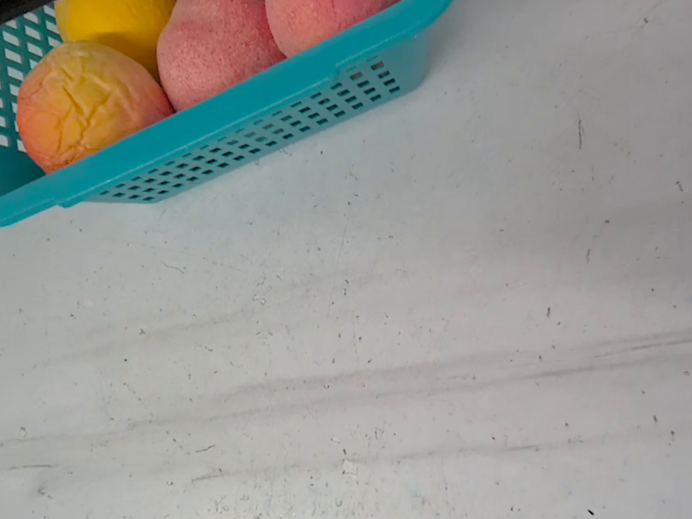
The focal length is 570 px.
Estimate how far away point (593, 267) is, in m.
0.283
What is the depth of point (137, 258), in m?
0.370
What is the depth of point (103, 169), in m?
0.250
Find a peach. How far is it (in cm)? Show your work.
Position in the image: (90, 96)
Endpoints: (18, 129), (142, 66)
Apparent span = sqrt((142 - 18)^2 + (129 - 66)^2) = 139 px
Physical span ≈ 6.6 cm
Distance from the camera = focal length * physical span / apparent span = 570 * 6.6 / 139 = 27.1 cm
